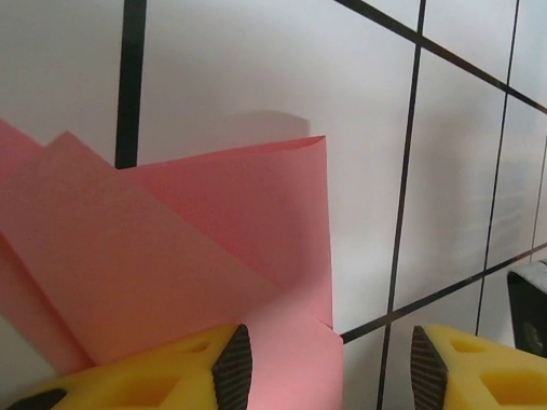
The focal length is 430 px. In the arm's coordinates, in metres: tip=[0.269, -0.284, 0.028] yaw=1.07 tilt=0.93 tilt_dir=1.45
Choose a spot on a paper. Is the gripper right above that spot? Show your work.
Paper: pixel (130, 276)
Spot straight below the gripper: (271, 319)
Error right in the picture ≈ -0.033 m
Error up in the picture ≈ 0.021 m
Picture right, in the arm's axes = (cos(yaw), sin(yaw)) = (cos(1.07), sin(1.07)) = (0.480, 0.877)
Picture up, in the arm's axes = (-sin(yaw), cos(yaw)) = (-0.877, 0.480)
Move = error right · picture right + error up · picture up = -0.033 · (0.480, 0.877) + 0.021 · (-0.877, 0.480) = (-0.034, -0.019) m
New position = tip + move = (0.269, -0.284) + (-0.034, -0.019) = (0.235, -0.303) m
Distance to move = √((-0.034)² + (-0.019)²) = 0.039 m
Lined up (within 0.02 m)? 0.039 ≥ 0.02, so no
